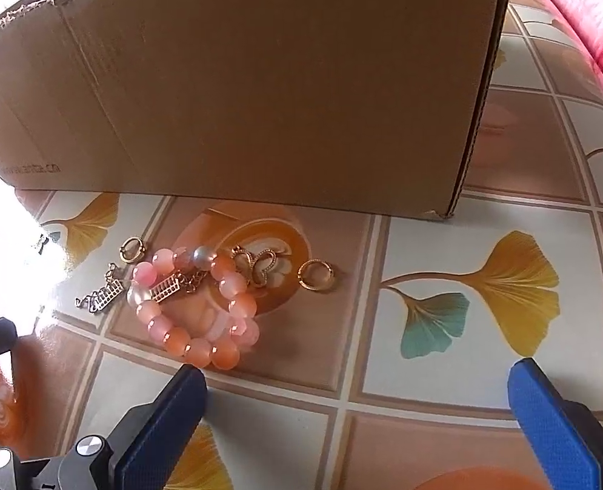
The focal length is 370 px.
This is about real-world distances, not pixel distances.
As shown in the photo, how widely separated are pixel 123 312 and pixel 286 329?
2.78 inches

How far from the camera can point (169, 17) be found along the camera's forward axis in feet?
0.303

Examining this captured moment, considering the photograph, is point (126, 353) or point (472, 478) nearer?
point (472, 478)

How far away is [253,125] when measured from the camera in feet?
0.408

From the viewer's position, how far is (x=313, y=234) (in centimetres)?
14.8

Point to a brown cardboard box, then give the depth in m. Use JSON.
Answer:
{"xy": [249, 82], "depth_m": 0.109}

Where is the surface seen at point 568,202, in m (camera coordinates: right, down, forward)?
(0.119, -0.021, 0.136)

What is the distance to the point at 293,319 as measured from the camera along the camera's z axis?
0.128 metres

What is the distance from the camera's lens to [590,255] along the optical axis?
12.0 cm

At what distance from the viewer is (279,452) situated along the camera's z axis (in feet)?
0.334

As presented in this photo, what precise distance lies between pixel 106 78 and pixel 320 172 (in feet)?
0.299

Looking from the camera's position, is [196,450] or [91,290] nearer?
[196,450]

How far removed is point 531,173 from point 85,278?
21.5 centimetres

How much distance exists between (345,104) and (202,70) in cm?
4.7

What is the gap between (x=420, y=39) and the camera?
84mm

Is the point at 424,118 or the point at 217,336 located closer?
the point at 424,118

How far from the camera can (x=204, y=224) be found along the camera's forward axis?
0.160 m

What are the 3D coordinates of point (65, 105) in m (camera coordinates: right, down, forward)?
(-0.106, -0.061, 0.132)
